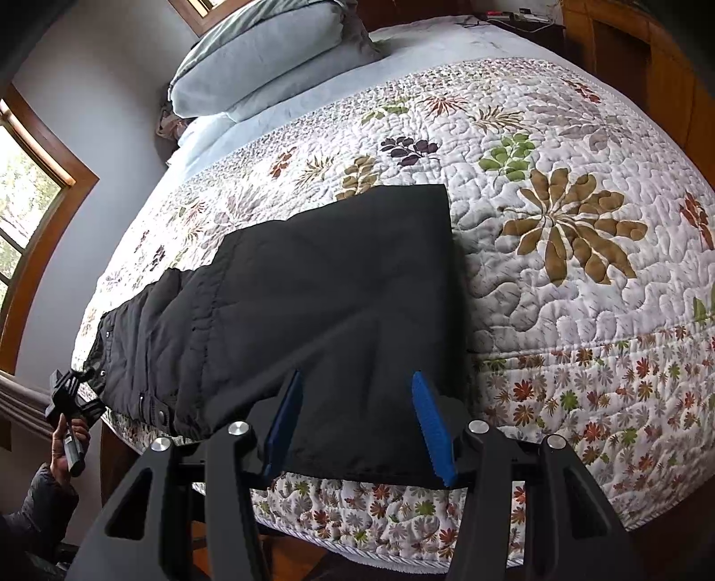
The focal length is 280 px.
Which is nearer to us in this shot, pixel <398, 277> or pixel <497, 109>?
Answer: Pixel <398, 277>
how far away is pixel <575, 199> from the camera in this shot
No need to be exact.
Answer: 185 mm
how far away is pixel <476, 374> from the camera in this shot
No need to be exact.
Answer: 179 mm
How much more distant than pixel <381, 519> is pixel <496, 215>? No need to be exact.
Answer: 61 mm
So how far away from us is pixel <435, 360> in this picture? No need to be exact.
Answer: 153 mm
